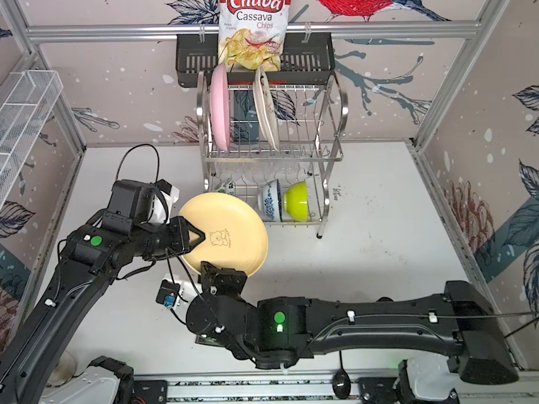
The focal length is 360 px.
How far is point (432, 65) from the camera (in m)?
1.057
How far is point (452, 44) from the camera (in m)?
1.000
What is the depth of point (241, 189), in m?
1.045
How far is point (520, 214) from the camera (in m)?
0.834
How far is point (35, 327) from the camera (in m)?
0.429
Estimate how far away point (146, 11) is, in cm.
93.5
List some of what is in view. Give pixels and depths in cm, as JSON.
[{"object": "pink plate", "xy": [219, 94], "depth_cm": 71.3}, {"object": "white floral plate", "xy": [263, 89], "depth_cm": 86.3}, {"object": "blue white floral bowl", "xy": [272, 203], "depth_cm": 91.2}, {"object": "red cassava chips bag", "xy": [253, 8], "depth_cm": 84.1}, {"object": "lime green bowl", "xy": [296, 200], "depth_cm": 94.1}]
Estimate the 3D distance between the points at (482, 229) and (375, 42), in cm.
59.4
